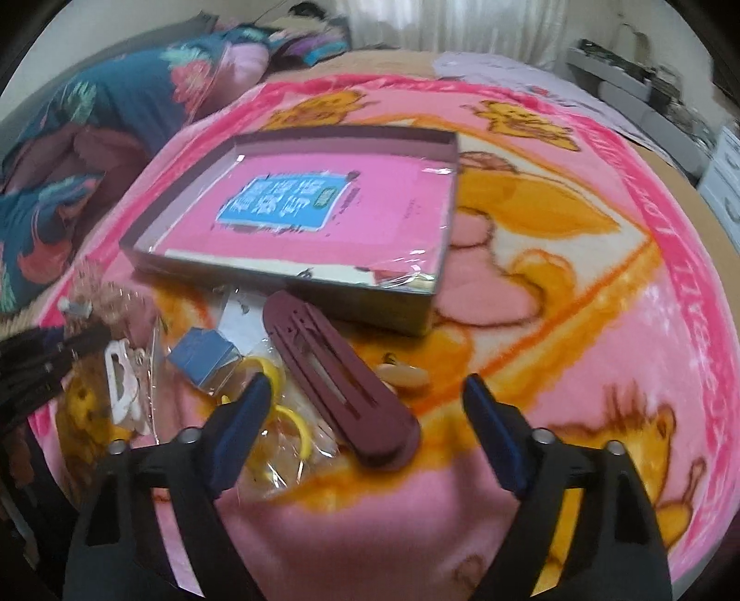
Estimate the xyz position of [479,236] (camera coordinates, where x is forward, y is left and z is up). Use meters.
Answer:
(0.210, -0.090, 0.054)

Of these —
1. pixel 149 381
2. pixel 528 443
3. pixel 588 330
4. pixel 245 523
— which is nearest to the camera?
pixel 528 443

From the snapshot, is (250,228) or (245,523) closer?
(245,523)

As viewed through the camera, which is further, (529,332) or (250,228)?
(250,228)

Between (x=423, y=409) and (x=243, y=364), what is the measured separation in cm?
9.9

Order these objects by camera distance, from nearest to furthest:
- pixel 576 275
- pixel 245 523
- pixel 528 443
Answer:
pixel 528 443 < pixel 245 523 < pixel 576 275

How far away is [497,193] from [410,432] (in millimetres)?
239

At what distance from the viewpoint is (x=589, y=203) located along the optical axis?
0.230 m

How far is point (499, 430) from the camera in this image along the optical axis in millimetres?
77

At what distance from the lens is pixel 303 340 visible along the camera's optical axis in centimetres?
14.2

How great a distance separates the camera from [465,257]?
20.0 centimetres

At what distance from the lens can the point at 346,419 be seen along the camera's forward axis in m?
0.110

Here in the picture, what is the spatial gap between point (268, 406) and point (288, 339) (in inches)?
1.75

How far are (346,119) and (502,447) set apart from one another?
45.5 centimetres

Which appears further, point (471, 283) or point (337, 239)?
point (337, 239)

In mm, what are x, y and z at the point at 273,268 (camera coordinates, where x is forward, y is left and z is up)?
(203, 70, 26)

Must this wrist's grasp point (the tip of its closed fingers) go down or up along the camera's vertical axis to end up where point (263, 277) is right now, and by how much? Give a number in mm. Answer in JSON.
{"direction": "up", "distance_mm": 52}

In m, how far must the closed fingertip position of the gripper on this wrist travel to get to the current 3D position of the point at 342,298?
0.047

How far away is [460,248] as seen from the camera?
0.205 meters

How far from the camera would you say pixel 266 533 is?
100mm

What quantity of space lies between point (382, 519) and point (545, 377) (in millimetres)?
119

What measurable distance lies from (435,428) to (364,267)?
114 millimetres

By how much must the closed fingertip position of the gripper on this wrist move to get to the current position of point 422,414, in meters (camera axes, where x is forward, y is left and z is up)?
(0.007, -0.027, -0.021)

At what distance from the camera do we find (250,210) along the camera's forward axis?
0.249 metres

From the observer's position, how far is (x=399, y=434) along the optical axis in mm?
98

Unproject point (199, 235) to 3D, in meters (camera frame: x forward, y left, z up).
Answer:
(0.241, 0.166, 0.068)

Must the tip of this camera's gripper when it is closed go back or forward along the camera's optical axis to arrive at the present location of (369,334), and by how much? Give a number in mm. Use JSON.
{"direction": "forward", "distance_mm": 39}
